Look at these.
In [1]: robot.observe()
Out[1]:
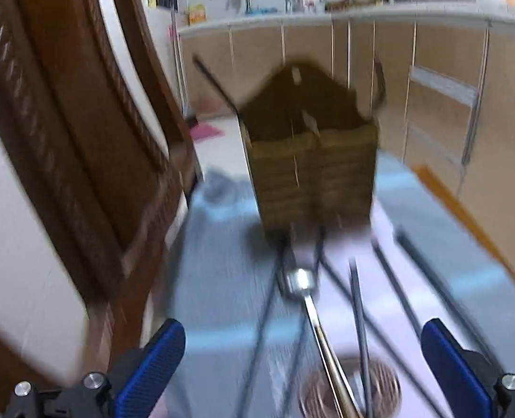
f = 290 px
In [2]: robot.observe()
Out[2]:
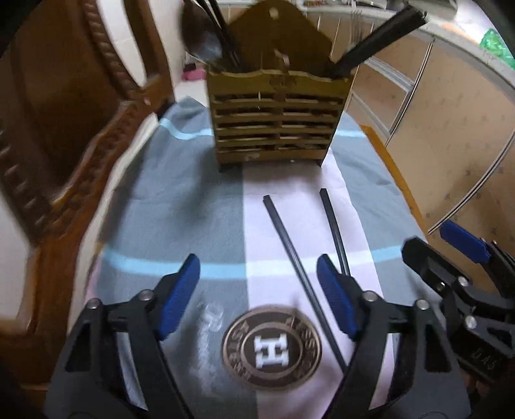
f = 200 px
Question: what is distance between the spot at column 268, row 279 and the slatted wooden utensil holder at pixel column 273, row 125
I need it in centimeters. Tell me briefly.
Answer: approx 15.1 centimeters

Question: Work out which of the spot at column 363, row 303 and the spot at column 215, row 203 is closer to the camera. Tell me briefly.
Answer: The spot at column 363, row 303.

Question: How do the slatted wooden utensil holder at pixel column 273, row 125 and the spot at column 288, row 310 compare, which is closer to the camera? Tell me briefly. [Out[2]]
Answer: The spot at column 288, row 310 is in front.

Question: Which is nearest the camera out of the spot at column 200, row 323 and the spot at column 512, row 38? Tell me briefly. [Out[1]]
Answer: The spot at column 200, row 323.

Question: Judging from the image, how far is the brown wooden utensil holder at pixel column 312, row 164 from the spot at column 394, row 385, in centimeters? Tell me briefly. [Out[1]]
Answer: approx 22.2 centimeters

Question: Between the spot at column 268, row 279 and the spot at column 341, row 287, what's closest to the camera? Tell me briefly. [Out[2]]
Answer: The spot at column 341, row 287 is nearer.

